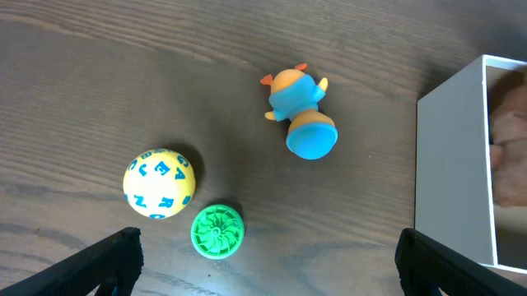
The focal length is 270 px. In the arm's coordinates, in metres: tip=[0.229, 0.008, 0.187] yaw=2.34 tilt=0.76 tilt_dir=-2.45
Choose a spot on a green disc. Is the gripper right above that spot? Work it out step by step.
Green disc: pixel (216, 230)
Spot straight below the gripper: (249, 234)
Offset right in the picture ≈ -0.032 m
Offset up in the picture ≈ 0.003 m
Picture right, in the arm's axes = (cos(yaw), sin(yaw)) = (cos(2.34), sin(2.34)) = (-0.696, 0.718)
Picture up, in the arm's axes = (-sin(yaw), cos(yaw)) = (-0.718, -0.696)
Move = offset right × picture right + offset up × picture up = -0.032 × (-0.696, 0.718) + 0.003 × (-0.718, -0.696) = (0.020, -0.025) m
Goal = tip + move = (0.229, 0.008) + (0.020, -0.025) = (0.249, -0.017) m
Length of the move = √(0.020² + (-0.025)²) = 0.032 m
Lined up (within 0.02 m)? 0.032 ≥ 0.02, so no
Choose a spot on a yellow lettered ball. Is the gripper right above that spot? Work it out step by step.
Yellow lettered ball: pixel (160, 181)
Spot straight below the gripper: (249, 234)
Offset right in the picture ≈ -0.081 m
Offset up in the picture ≈ 0.043 m
Picture right, in the arm's axes = (cos(yaw), sin(yaw)) = (cos(2.34), sin(2.34)) = (-0.696, 0.718)
Picture up, in the arm's axes = (-sin(yaw), cos(yaw)) = (-0.718, -0.696)
Move = offset right × picture right + offset up × picture up = -0.081 × (-0.696, 0.718) + 0.043 × (-0.718, -0.696) = (0.026, -0.088) m
Goal = tip + move = (0.229, 0.008) + (0.026, -0.088) = (0.255, -0.080) m
Length of the move = √(0.026² + (-0.088)²) = 0.092 m
Lined up (within 0.02 m)? 0.092 ≥ 0.02, so no
